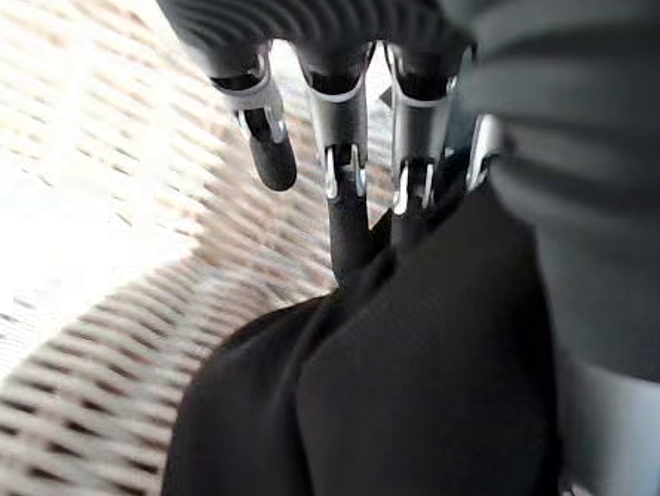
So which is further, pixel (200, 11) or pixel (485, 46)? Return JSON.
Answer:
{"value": "pixel (200, 11)"}
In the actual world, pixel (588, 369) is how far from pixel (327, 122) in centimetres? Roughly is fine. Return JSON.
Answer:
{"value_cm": 10}
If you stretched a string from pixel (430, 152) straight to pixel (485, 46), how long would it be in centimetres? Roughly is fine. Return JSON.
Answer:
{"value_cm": 9}
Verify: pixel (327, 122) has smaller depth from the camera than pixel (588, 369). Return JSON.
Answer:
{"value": false}
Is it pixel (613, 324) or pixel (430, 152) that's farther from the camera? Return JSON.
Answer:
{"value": "pixel (430, 152)"}
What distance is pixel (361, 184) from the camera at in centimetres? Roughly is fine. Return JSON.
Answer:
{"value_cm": 16}
